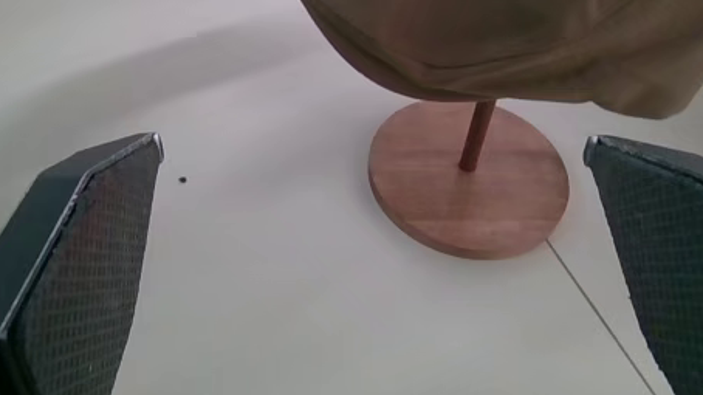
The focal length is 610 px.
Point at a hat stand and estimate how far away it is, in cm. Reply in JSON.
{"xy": [493, 203], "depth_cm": 40.8}
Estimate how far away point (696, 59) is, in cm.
26.3
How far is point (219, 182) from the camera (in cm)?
43.0
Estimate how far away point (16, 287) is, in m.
0.06
